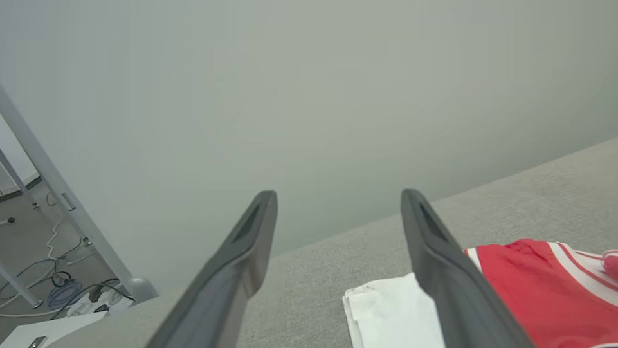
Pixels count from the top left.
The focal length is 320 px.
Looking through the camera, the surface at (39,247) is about 155.8 centimetres away.
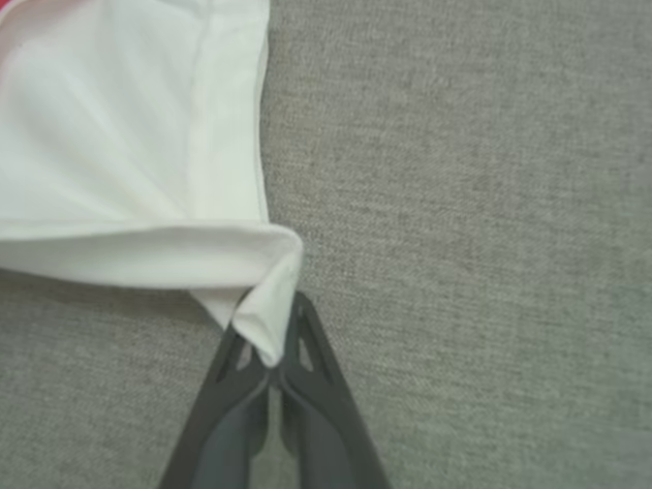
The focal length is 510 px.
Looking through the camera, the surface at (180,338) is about 11.4 centimetres away.
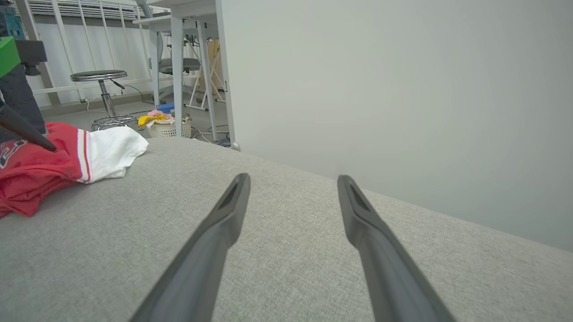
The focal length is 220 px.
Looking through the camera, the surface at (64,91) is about 221.4 centimetres away.
